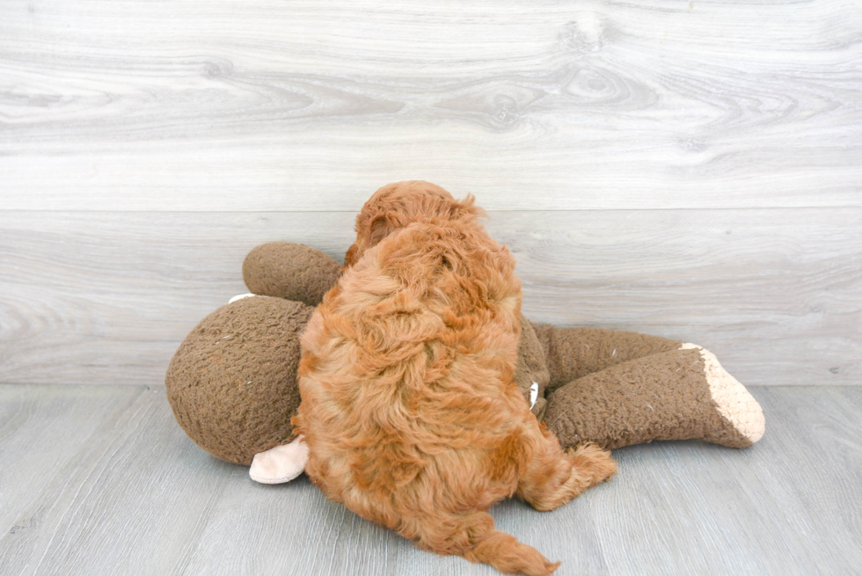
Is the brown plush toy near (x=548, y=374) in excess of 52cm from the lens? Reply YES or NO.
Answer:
YES
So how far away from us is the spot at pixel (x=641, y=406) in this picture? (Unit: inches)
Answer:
around 27.2in
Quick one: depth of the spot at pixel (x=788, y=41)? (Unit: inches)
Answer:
around 28.4in
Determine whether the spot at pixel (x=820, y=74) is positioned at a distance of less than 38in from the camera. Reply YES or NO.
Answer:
YES
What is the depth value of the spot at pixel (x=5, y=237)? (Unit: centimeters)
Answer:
around 80.0cm
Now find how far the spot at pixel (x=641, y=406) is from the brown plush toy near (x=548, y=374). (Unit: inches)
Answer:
around 3.7in
